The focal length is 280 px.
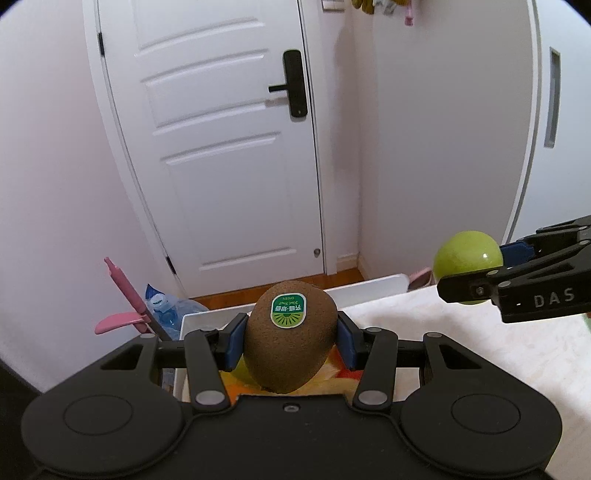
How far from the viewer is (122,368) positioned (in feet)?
0.255

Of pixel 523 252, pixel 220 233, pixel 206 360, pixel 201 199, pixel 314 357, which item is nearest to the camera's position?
pixel 206 360

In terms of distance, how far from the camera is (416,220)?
0.779 m

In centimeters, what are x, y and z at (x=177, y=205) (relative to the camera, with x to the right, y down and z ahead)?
(-49.4, -22.0, 110.4)

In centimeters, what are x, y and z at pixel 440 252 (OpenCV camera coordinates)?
(10.4, -0.2, 17.3)

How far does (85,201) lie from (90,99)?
41.9cm

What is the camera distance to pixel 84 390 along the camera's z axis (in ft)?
0.168

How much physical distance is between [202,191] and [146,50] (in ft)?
2.146

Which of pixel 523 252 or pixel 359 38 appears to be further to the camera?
pixel 359 38

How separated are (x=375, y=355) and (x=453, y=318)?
26.7 centimetres

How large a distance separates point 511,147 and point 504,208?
12.1cm

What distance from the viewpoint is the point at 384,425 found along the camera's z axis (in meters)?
0.051

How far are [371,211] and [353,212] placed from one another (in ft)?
0.510

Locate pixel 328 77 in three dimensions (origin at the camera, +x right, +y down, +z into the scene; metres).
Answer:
(0.141, -0.682, 0.887)

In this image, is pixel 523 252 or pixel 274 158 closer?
pixel 523 252

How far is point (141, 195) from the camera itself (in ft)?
3.407

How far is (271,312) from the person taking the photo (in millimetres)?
130

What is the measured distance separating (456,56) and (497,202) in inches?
12.47

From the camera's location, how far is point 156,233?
1.158 metres

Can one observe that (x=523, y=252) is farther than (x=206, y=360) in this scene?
Yes

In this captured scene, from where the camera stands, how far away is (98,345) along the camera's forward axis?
25.84 inches

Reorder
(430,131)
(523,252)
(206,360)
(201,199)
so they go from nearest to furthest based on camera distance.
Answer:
(206,360), (523,252), (430,131), (201,199)

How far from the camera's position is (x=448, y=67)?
1.371ft
